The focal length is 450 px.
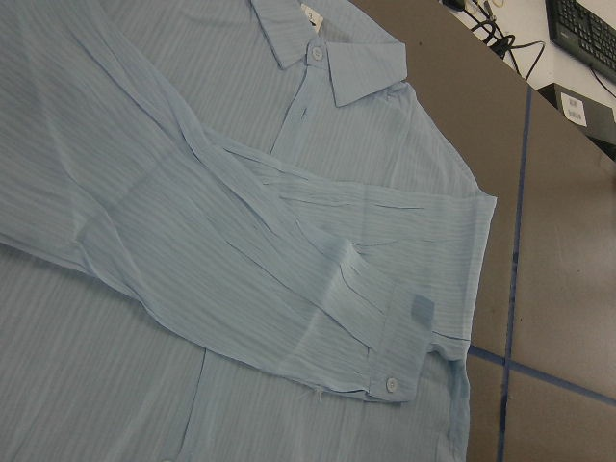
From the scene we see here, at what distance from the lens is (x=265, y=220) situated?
0.37m

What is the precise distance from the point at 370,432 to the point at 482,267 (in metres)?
0.24

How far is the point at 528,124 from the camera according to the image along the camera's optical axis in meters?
0.63

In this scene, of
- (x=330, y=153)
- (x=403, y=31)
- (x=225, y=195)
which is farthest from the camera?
(x=403, y=31)

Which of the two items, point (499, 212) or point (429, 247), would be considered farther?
point (499, 212)

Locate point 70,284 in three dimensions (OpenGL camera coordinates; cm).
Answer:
(-15.0, -3.2, -28.2)

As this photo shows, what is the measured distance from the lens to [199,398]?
0.32m

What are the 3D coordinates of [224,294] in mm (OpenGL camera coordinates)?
(-63, -45, -337)

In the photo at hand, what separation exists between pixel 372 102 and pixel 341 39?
0.226ft

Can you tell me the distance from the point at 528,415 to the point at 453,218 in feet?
0.83

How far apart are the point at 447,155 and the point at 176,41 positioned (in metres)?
0.32

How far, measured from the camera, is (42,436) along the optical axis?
0.26 metres

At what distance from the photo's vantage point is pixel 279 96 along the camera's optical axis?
1.300ft

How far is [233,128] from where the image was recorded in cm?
36.7

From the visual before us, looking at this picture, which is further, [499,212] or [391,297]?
[499,212]

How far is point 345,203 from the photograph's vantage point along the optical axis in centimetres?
41.8

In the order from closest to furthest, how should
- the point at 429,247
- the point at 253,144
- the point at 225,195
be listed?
the point at 225,195 < the point at 253,144 < the point at 429,247

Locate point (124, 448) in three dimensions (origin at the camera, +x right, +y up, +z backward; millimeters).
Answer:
(-117, -136, -284)

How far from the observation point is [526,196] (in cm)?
60.0

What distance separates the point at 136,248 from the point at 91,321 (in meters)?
0.05

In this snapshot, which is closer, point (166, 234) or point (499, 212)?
point (166, 234)

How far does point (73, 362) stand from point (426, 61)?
0.47m

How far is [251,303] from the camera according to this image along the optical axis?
1.141 ft
